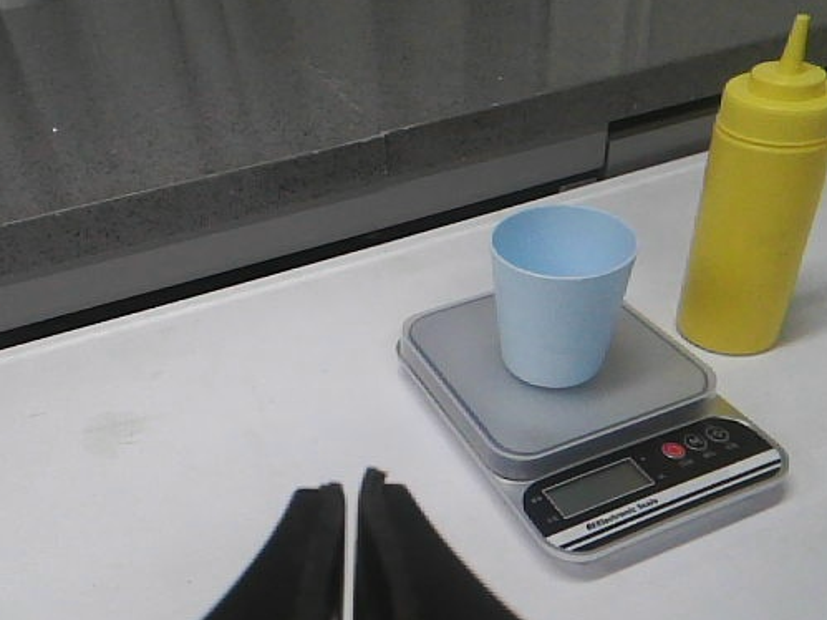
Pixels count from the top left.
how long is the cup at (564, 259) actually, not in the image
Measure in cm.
I'd guess 10.0 cm.
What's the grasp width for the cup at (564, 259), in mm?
It measures about 65 mm.
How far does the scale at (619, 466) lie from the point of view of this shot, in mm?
Maybe 432 mm.
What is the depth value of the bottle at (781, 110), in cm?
43.0 cm.
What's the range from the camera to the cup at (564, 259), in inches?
It's 18.2 in away.
